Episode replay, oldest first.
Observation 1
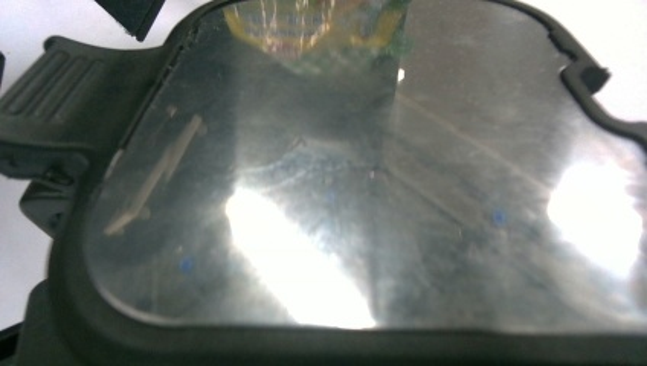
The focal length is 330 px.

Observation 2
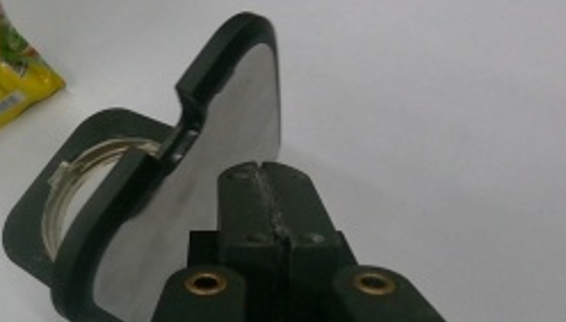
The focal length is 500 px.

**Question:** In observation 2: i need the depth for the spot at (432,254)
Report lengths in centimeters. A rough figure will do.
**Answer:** about 23cm

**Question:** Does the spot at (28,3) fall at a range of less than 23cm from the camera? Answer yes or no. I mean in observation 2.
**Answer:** no

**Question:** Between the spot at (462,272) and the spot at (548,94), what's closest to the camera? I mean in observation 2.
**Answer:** the spot at (462,272)

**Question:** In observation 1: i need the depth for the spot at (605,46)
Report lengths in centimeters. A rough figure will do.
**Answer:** about 20cm

